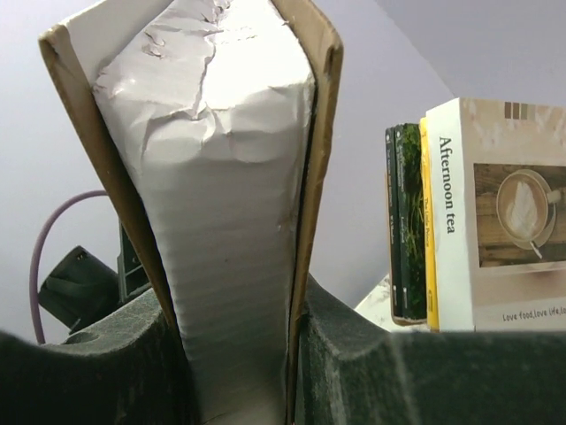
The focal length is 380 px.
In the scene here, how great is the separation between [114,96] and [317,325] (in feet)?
0.189

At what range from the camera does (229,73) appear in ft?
0.219

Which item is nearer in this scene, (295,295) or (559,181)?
(295,295)

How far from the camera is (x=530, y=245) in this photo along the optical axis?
37.0 centimetres

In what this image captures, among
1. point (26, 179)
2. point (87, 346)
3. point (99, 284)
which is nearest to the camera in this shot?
point (87, 346)

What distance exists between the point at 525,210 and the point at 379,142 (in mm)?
463

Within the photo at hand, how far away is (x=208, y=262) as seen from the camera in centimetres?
7.6

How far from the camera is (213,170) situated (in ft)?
0.213

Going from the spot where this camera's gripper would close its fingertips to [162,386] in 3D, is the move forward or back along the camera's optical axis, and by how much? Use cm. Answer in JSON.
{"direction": "back", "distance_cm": 6.6}

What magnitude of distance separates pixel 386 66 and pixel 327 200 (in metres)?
0.301

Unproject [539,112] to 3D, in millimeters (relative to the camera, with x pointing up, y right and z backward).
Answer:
(95, 245, -380)

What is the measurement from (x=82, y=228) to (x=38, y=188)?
106 millimetres

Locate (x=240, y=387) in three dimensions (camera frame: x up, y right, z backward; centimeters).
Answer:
(-4.7, -1.1, -10.2)

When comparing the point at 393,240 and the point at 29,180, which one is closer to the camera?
the point at 393,240

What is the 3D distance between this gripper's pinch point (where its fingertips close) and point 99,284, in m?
0.277

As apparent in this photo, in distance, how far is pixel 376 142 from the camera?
2.651 ft

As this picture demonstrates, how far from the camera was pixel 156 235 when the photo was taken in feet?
0.237

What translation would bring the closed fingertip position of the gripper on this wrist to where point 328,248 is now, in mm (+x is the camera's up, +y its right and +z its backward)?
(-54, 107, -650)

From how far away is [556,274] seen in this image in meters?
0.380

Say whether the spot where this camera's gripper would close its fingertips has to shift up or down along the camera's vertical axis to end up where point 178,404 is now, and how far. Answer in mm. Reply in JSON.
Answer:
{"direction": "down", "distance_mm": 30}

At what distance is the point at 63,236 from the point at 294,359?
69.5 centimetres

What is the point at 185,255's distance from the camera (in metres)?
0.074

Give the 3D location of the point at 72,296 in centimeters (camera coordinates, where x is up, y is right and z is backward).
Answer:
(-8.1, -20.4, -35.7)

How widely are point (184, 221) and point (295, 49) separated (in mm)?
37

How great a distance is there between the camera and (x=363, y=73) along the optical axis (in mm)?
791

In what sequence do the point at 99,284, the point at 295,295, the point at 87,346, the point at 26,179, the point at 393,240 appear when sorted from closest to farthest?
1. the point at 87,346
2. the point at 295,295
3. the point at 99,284
4. the point at 393,240
5. the point at 26,179

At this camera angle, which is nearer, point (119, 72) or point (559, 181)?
point (119, 72)
